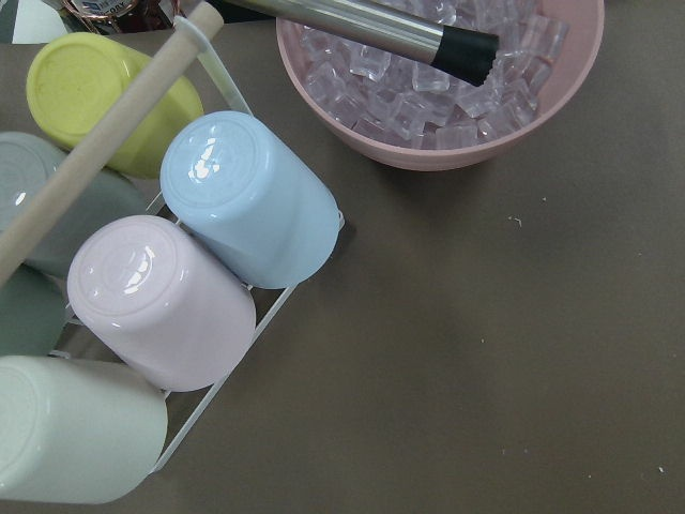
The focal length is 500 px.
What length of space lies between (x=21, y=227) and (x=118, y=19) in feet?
1.013

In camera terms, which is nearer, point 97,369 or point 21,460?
point 21,460

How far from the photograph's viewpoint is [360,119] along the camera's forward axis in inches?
13.43

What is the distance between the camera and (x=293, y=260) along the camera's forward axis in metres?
0.265

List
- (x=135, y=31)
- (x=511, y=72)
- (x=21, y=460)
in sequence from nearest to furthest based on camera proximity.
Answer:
(x=21, y=460) → (x=511, y=72) → (x=135, y=31)

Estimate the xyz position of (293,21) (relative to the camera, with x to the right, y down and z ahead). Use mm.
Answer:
(-30, -146, 306)

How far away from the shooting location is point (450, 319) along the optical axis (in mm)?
354

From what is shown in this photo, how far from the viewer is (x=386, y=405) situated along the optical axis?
0.345 meters

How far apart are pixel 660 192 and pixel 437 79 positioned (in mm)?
183

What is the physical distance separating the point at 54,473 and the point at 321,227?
16.8 cm

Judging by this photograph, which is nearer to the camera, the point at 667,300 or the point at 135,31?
the point at 667,300

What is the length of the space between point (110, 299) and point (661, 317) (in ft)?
1.126

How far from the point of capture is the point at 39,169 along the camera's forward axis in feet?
0.771

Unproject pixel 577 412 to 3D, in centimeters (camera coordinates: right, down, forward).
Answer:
(15.6, 10.2, 33.2)

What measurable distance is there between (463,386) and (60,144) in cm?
28.3

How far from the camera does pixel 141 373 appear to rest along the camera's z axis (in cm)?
25.8

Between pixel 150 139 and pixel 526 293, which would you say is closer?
pixel 150 139

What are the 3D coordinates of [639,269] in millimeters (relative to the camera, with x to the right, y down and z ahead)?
(208, 7, 349)

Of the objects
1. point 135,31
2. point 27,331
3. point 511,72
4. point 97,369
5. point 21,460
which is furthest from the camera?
point 135,31

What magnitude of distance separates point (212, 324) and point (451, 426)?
7.30 inches

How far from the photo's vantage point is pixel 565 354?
1.118ft

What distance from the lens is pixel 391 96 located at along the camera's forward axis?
1.118 feet

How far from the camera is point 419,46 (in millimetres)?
303
